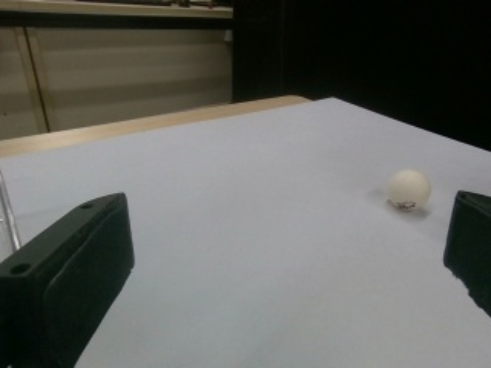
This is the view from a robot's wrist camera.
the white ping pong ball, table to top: 3.8 centimeters.
